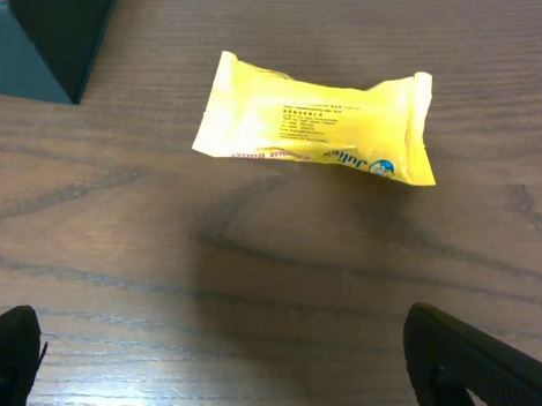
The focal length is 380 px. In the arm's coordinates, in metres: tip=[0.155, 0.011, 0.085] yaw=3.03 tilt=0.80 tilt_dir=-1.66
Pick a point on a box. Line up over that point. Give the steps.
Box: at (9, 44)
Where the gripper would land: (221, 337)
Gap right in the picture ≈ -0.107 m
Gap up in the picture ≈ 0.137 m
Picture right, in the arm's axes = (cos(yaw), sin(yaw)) = (cos(3.03), sin(3.03)) = (-0.994, 0.111)
Picture up, in the arm's axes = (-sin(yaw), cos(yaw)) = (-0.111, -0.994)
Move = gap right × picture right + gap up × picture up = -0.107 × (-0.994, 0.111) + 0.137 × (-0.111, -0.994) = (0.091, -0.148) m
Goal = tip + move = (0.155, 0.011) + (0.091, -0.148) = (0.246, -0.137) m
Length of the move = √(0.091² + (-0.148)²) = 0.174 m
Lined up before moving (within 0.02 m)? 0.174 ≥ 0.02, so no
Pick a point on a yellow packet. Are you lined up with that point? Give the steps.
Yellow packet: at (277, 118)
Where the gripper would land: (221, 337)
Gap right in the picture ≈ 0.031 m
Gap up in the picture ≈ 0.111 m
Picture right, in the arm's axes = (cos(yaw), sin(yaw)) = (cos(3.03), sin(3.03)) = (-0.994, 0.111)
Picture up, in the arm's axes = (-sin(yaw), cos(yaw)) = (-0.111, -0.994)
Move = gap right × picture right + gap up × picture up = 0.031 × (-0.994, 0.111) + 0.111 × (-0.111, -0.994) = (-0.043, -0.107) m
Goal = tip + move = (0.155, 0.011) + (-0.043, -0.107) = (0.112, -0.096) m
Length of the move = √((-0.043)² + (-0.107)²) = 0.115 m
Lined up (within 0.02 m)? 0.115 ≥ 0.02, so no
